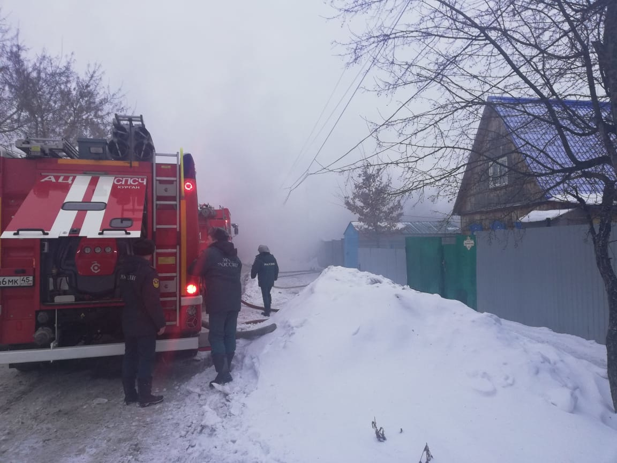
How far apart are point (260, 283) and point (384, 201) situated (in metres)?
5.29

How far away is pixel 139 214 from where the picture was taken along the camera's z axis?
4.95 m

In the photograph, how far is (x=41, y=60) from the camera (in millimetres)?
12820

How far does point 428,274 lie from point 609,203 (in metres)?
7.35

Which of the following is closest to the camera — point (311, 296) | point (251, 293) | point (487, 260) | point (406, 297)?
point (406, 297)

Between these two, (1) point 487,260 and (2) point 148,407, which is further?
(1) point 487,260

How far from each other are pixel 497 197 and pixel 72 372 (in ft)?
20.4

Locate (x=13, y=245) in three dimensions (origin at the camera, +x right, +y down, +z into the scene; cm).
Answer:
(-325, 16, 497)

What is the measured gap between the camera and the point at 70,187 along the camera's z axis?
516cm

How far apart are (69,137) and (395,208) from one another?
1219cm

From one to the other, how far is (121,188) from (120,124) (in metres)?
1.08

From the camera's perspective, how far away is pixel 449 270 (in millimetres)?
11180

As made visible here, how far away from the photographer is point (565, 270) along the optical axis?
25.5ft

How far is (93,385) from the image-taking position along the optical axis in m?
5.68

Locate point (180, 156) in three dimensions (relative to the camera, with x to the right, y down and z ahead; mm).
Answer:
(-1605, -939, 5668)

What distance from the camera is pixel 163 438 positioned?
416 cm

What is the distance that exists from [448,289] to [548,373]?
686 centimetres

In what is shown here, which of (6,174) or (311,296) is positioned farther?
(311,296)

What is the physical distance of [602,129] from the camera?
13.6 ft

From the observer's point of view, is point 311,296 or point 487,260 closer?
point 311,296

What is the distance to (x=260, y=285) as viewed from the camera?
10430 mm

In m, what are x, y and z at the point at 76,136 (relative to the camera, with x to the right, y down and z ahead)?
(-7.58, -3.11, 14.77)

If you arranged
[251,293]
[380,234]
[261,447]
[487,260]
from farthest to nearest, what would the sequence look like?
[380,234] → [251,293] → [487,260] → [261,447]
